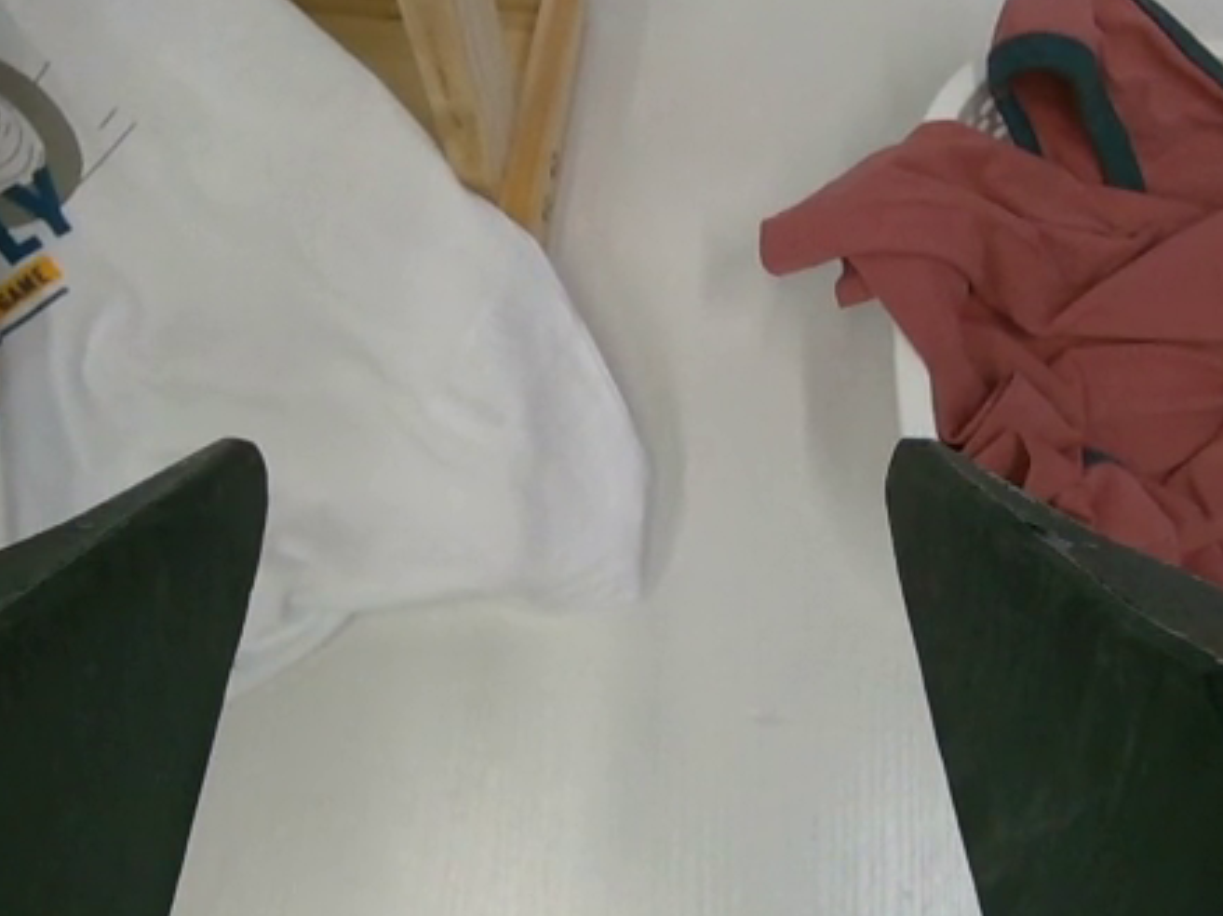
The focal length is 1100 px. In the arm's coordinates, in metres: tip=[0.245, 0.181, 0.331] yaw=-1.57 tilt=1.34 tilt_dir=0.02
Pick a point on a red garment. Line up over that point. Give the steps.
Red garment: at (1160, 303)
Going straight down, the gripper lands at: (636, 723)
Error right in the picture: about 0.211 m
Error up in the picture: about 0.150 m
Picture right, in the arm's axes = (cos(yaw), sin(yaw)) = (cos(-1.57), sin(-1.57)) = (0.001, -1.000)
Picture up, in the arm's axes = (-sin(yaw), cos(yaw)) = (1.000, 0.001)
Move = error right * picture right + error up * picture up = 0.211 * (0.001, -1.000) + 0.150 * (1.000, 0.001) = (0.150, -0.211) m
Target = tip + move = (0.245, 0.181) + (0.150, -0.211) = (0.395, -0.030) m
Distance to move = sqrt(0.150^2 + (-0.211)^2) = 0.259 m
Lined up before the move (within 0.02 m)? 0.259 >= 0.02, so no
